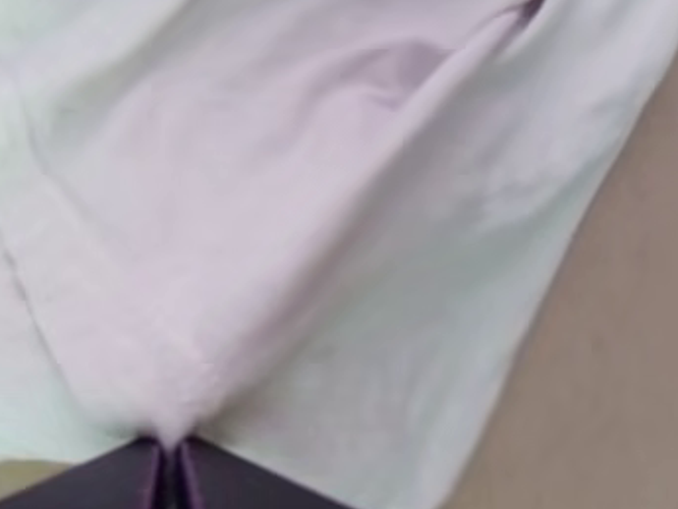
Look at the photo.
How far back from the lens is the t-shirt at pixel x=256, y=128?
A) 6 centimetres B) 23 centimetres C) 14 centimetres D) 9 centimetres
B
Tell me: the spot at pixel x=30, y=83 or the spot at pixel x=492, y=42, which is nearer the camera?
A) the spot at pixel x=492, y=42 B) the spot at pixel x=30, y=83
B
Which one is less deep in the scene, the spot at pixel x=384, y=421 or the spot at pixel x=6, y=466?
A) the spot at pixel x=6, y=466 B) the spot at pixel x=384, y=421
A
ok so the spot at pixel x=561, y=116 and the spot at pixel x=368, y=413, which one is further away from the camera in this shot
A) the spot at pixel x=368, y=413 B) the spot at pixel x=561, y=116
B
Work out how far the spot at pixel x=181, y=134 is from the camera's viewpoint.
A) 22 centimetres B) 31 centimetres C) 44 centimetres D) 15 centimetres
A
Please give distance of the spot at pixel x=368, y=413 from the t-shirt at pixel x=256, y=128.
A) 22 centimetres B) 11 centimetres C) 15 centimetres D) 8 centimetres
B
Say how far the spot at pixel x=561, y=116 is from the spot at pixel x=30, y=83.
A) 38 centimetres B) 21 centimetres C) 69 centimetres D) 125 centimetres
B
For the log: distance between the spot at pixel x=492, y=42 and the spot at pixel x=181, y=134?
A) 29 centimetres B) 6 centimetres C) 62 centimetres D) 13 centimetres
D
